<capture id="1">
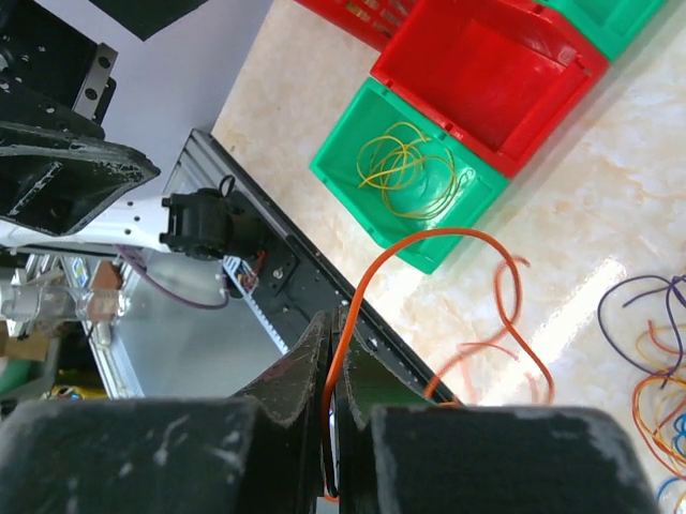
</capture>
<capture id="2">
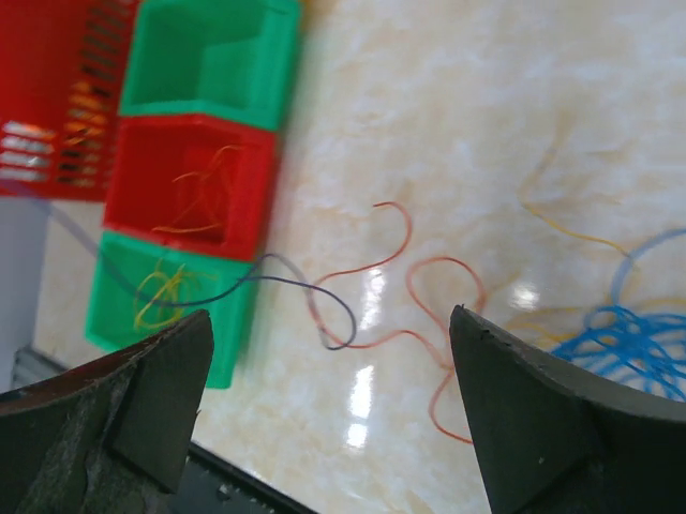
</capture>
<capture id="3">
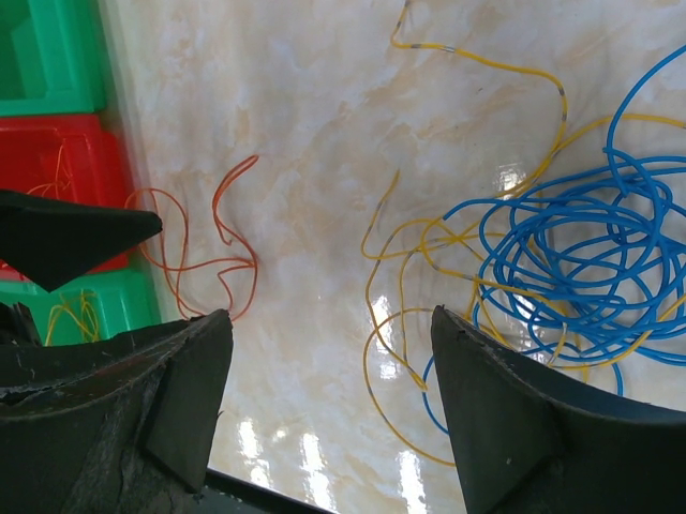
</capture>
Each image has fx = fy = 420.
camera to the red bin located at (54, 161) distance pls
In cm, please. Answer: ~40.6 centimeters.
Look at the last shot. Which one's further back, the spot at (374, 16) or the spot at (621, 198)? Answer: The spot at (374, 16).
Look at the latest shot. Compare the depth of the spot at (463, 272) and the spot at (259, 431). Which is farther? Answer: The spot at (259, 431).
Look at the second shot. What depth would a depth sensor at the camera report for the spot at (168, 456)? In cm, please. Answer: ~10.8 centimeters.
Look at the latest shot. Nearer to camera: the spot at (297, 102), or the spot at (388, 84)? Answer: The spot at (388, 84).
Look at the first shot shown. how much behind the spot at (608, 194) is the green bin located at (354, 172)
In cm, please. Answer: ~14.4 centimeters.
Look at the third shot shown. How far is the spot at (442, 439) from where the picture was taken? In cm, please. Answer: ~23.4 centimeters.
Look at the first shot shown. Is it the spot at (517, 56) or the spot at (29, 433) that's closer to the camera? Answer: The spot at (29, 433).
